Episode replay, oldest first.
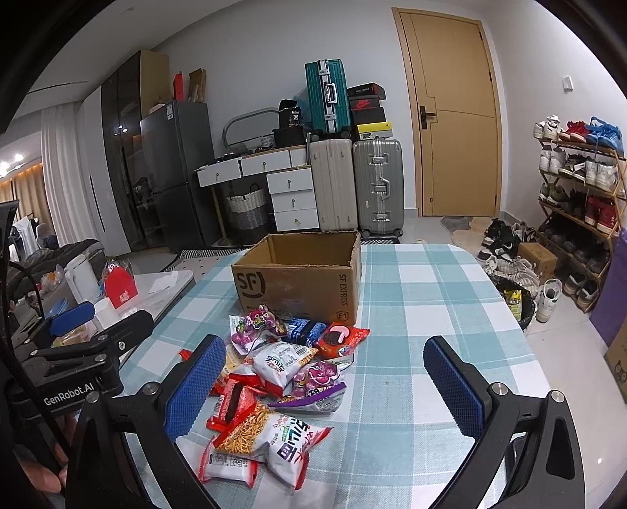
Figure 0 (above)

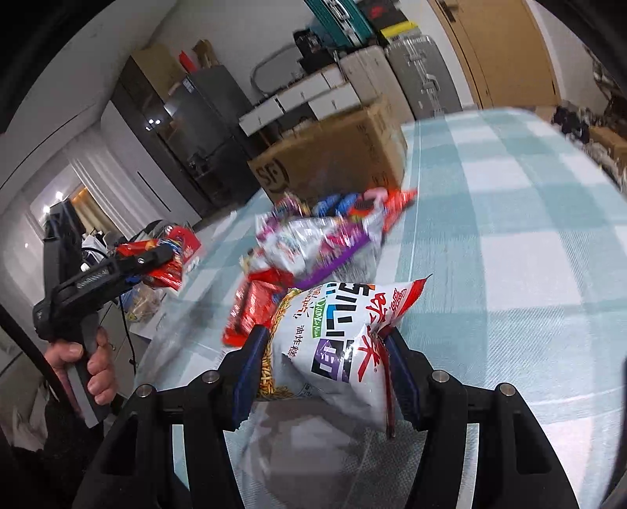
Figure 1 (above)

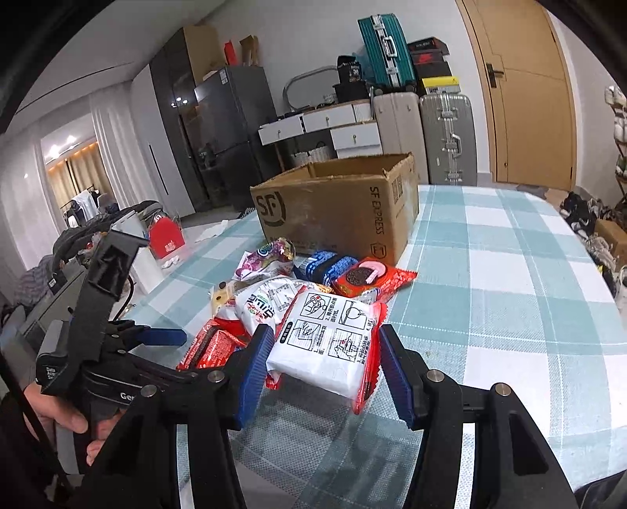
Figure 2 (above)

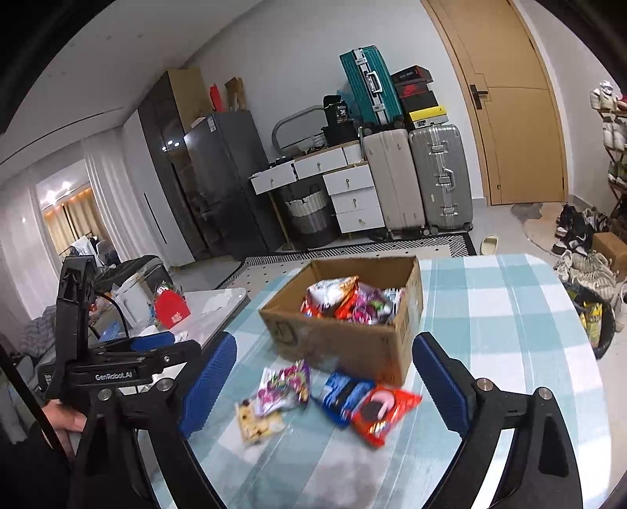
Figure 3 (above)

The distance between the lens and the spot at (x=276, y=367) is 37.1 cm.
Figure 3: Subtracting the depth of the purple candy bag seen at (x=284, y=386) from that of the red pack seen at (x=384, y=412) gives -5.0 cm.
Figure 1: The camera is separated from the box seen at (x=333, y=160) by 26.4 cm.
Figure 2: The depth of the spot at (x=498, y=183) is 165.6 cm.
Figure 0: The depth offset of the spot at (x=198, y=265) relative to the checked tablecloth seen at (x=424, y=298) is 140.1 cm.
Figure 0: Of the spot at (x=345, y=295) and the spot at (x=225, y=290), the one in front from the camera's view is the spot at (x=345, y=295).
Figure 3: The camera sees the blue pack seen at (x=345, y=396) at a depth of 25.6 cm.
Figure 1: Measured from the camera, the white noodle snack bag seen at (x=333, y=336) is 9.1 cm away.
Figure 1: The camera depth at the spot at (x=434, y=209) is 21.9 cm.
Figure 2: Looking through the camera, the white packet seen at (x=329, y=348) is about 9.8 cm away.
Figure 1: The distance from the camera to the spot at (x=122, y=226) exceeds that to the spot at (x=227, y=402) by 236.7 cm.
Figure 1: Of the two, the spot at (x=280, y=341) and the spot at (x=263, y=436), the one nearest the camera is the spot at (x=280, y=341).
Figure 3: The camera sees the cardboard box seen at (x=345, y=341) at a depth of 26.1 cm.
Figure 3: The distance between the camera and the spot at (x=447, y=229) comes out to 161.1 cm.
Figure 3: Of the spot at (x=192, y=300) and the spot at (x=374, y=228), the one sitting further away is the spot at (x=374, y=228).
